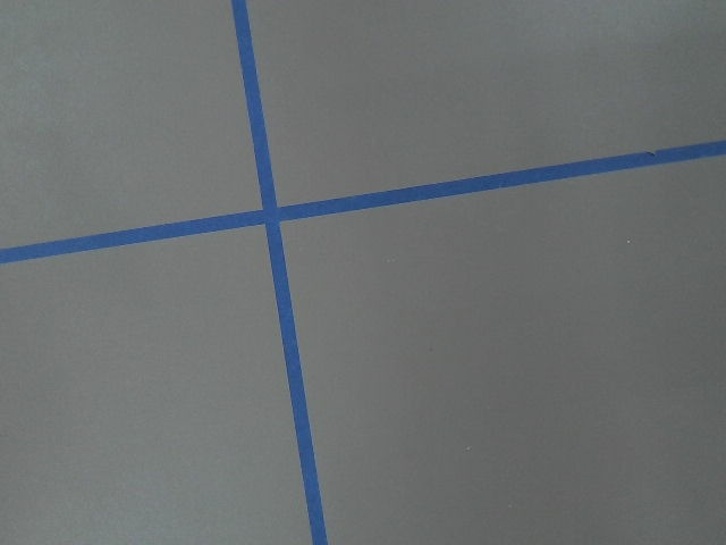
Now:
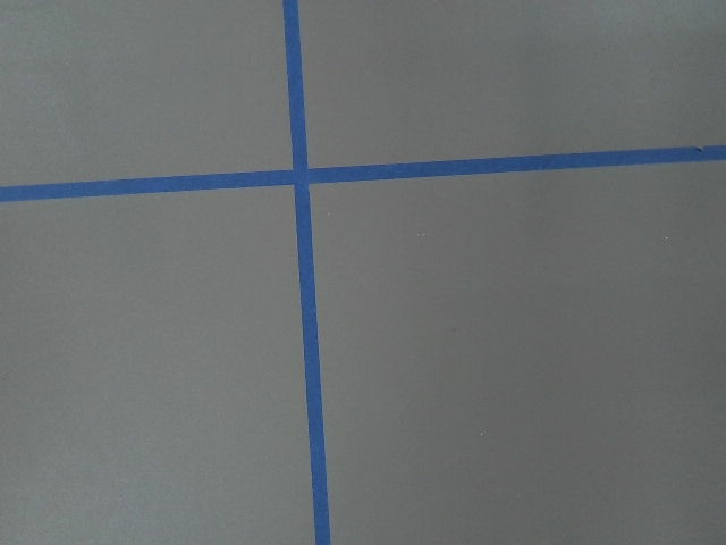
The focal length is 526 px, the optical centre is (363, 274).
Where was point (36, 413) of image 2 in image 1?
[37, 466]
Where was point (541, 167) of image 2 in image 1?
[500, 185]
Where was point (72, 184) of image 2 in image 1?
[52, 243]
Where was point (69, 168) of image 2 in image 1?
[49, 228]
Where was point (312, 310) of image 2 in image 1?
[293, 342]
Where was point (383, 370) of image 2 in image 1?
[367, 394]
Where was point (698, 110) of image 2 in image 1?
[645, 117]
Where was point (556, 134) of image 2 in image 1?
[511, 152]
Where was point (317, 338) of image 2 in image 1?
[300, 369]
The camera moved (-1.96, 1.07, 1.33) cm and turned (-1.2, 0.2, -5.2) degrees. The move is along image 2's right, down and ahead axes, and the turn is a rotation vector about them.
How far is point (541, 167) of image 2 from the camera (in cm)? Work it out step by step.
In image 1: (500, 185)
Lens distortion: small
Without the rotation = (500, 185) rotated by (1.2, -0.2, 5.2) degrees = (507, 186)
Parallax in x = 507 − 541 = -34 px
Pixels from centre = 507 − 363 = 144 px
Depth = (focal length × move right − pixels from centre × move ahead) / parallax = (526 × (-1.96) − 144 × 1.33) / (-34) = (-1030.96 − 191.52) / (-34) = -1222.48 / (-34) = 36.0 cm
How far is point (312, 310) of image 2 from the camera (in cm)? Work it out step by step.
In image 1: (293, 342)
Lens distortion: small
Without the rotation = (293, 342) rotated by (1.2, -0.2, 5.2) degrees = (286, 324)
Parallax in x = 286 − 312 = -26 px
Pixels from centre = 286 − 363 = -77 px
Depth = (focal length × move right − pixels from centre × move ahead) / parallax = (526 × (-1.96) − (-77) × 1.33) / (-26) = (-1030.96 − (-102.41)) / (-26) = -928.55 / (-26) = 35.7 cm
